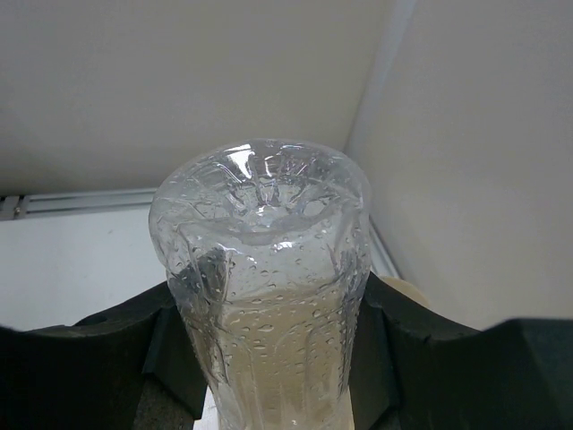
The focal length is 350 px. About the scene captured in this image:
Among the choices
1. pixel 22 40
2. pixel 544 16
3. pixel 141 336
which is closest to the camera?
pixel 141 336

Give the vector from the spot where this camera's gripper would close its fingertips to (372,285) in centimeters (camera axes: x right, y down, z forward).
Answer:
(2.9, 0.2, -4.7)

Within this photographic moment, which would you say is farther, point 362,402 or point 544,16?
point 544,16

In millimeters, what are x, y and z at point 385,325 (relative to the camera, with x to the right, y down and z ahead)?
(19, 24, 73)

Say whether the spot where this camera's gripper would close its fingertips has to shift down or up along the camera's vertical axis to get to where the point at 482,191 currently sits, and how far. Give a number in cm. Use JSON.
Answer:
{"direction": "up", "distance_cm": 4.8}

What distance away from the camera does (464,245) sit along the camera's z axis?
1.672 ft

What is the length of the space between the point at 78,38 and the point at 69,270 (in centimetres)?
35.2

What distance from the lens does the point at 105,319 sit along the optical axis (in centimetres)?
7.6

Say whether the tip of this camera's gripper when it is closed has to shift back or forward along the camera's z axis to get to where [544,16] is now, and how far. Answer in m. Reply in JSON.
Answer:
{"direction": "forward", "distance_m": 0.223}

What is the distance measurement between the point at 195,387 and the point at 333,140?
0.718 metres

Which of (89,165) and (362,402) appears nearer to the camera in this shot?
(362,402)

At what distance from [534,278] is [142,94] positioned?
0.633 metres

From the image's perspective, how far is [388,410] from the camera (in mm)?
68

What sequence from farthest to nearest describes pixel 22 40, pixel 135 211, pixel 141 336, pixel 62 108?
1. pixel 135 211
2. pixel 62 108
3. pixel 22 40
4. pixel 141 336

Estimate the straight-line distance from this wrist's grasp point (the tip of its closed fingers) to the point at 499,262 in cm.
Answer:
40.9

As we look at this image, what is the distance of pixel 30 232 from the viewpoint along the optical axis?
0.587 meters

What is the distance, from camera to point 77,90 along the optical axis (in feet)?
1.834

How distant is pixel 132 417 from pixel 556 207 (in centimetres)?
44.3

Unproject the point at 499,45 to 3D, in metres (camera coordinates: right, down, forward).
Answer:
(0.251, -0.205, 0.427)

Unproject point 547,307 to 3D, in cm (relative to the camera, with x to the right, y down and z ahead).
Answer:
(28.7, 10.8, 39.4)

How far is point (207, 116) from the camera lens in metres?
0.653

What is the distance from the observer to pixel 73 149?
62.9 cm

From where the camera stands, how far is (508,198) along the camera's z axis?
431 millimetres

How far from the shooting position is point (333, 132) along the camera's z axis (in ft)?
2.491

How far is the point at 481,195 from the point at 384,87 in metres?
0.308

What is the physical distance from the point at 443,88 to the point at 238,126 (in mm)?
372

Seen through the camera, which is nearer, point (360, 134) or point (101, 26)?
point (101, 26)
